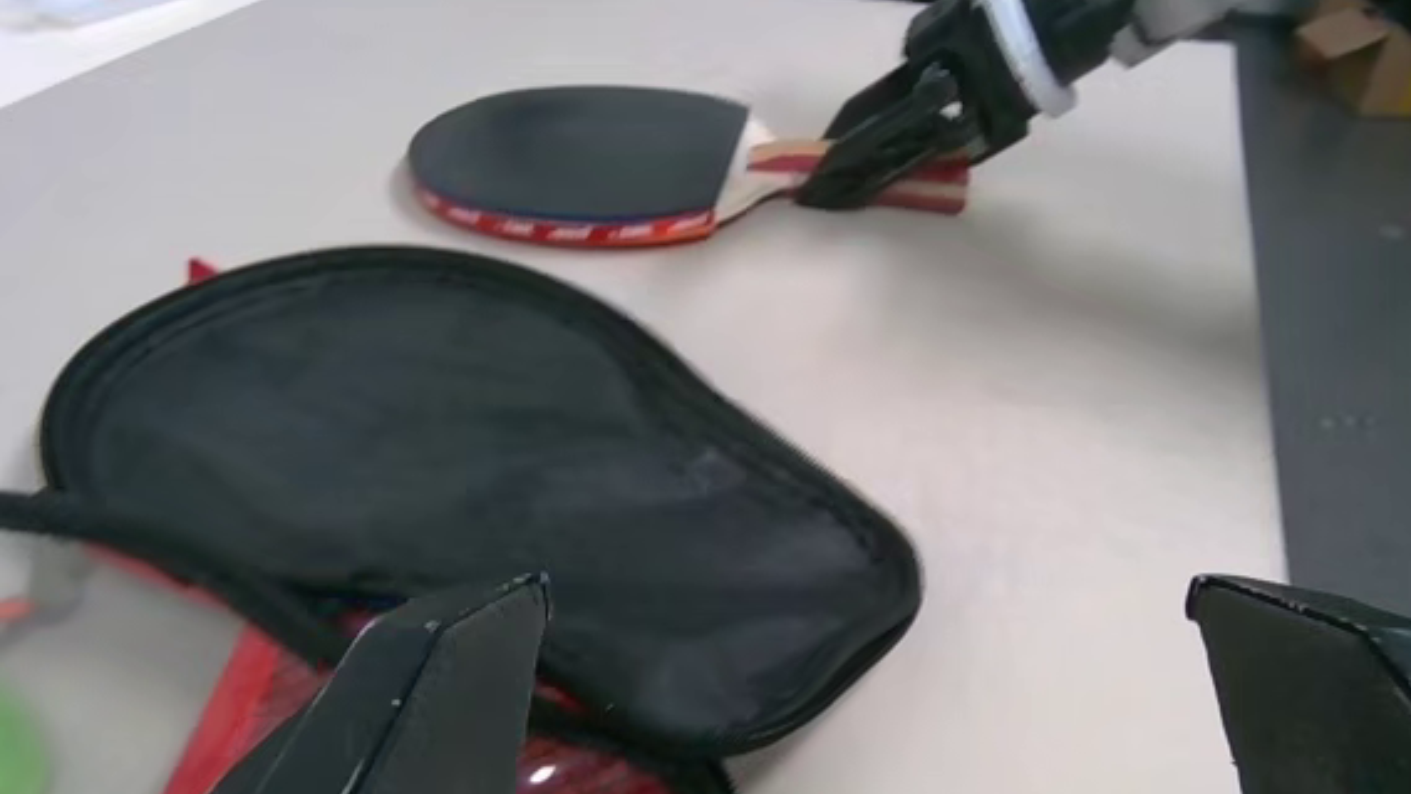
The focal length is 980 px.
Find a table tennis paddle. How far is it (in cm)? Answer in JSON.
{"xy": [591, 165], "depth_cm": 44.6}
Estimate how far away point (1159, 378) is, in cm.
35.0
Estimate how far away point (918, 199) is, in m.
0.431
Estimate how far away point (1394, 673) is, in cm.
7.2
